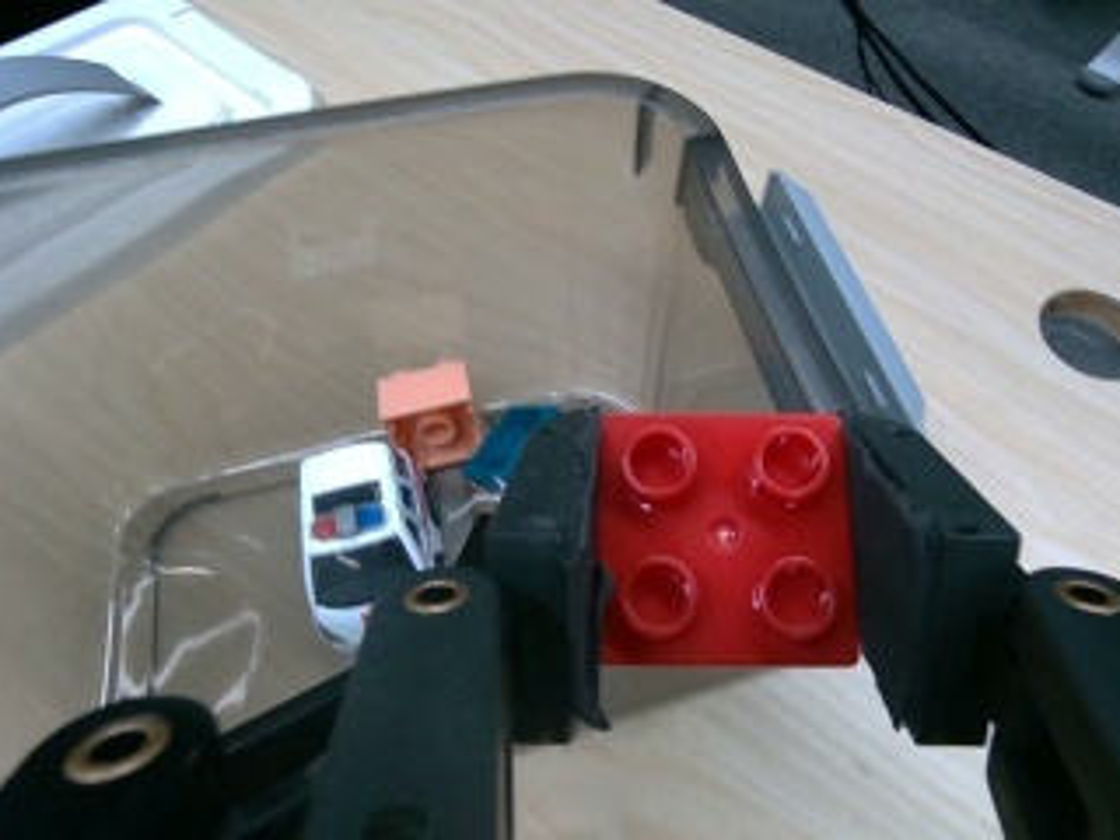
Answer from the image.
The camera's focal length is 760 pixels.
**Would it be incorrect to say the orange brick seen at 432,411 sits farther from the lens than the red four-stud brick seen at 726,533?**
no

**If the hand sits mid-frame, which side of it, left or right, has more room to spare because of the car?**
right

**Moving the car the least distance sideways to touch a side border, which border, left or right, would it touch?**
left

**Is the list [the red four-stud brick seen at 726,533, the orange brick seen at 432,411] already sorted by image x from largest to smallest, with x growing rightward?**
yes

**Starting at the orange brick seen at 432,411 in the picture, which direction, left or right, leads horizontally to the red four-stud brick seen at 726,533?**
right

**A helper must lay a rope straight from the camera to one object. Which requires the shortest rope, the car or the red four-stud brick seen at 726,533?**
the red four-stud brick

